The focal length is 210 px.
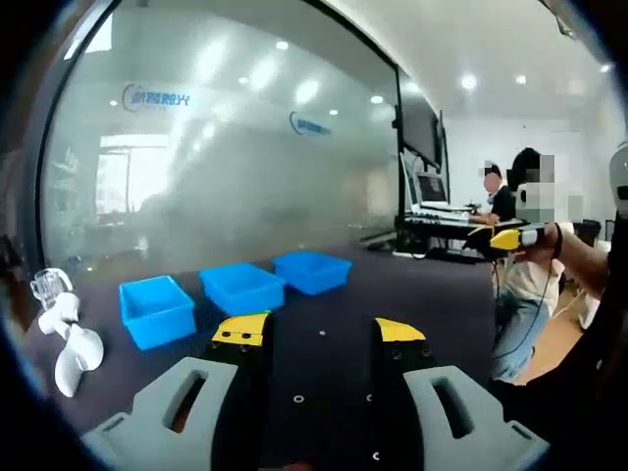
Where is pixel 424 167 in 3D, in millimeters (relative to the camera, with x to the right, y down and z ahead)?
(788, -454, 1390)

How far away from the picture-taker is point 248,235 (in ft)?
2.249

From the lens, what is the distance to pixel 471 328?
23.8 centimetres

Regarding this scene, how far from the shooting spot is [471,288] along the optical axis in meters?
0.376

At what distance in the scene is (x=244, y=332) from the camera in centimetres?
8.2

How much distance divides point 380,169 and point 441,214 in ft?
2.090

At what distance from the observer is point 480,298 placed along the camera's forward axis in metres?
0.322

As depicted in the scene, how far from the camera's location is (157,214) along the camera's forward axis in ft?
1.511

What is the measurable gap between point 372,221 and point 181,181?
104.1cm

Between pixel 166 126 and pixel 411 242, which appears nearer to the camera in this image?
pixel 166 126

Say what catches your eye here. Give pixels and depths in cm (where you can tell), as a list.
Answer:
- frosted glass wall (226, 147)
- dark table (432, 293): 38.8 cm
- person (502, 201)

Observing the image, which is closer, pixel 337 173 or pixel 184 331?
pixel 184 331

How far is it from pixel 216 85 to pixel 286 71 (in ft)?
1.096

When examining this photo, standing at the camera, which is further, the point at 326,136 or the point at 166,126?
the point at 326,136

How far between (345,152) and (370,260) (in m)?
0.598

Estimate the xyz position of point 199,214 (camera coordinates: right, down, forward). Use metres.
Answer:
(-0.364, -0.040, 0.557)

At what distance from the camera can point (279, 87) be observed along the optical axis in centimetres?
69.3

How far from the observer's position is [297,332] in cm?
28.6
